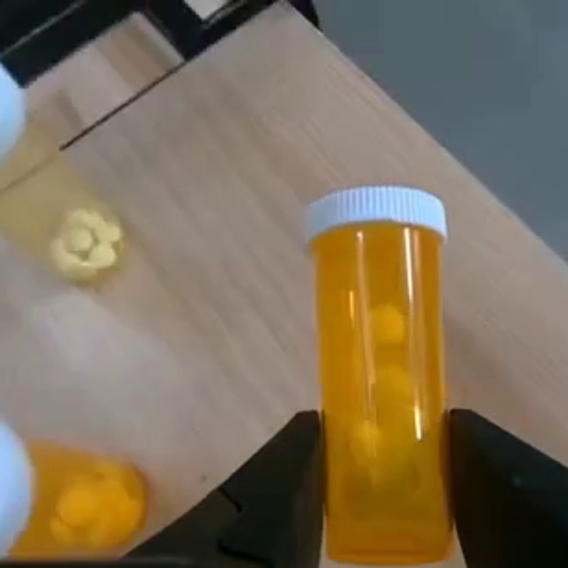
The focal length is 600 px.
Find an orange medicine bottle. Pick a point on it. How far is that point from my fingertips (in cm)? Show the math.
Where the fingertips would meet: at (395, 433), depth ≈ 10.9 cm
Orange medicine bottle: at (375, 224), depth ≈ 10.1 cm
Forward = object depth - fingertip depth = 10.1 - 10.9 = -0.8 cm
Right of the fingertips ≈ -0.4 cm
Down from the fingertips ≈ -3.7 cm
Distance = √(forward² + right² + down²) = √((-0.8)² + (-0.4)² + (-3.7)²) = 3.8 cm
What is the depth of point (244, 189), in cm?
16.9
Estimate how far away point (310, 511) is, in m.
0.08
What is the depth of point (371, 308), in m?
0.10
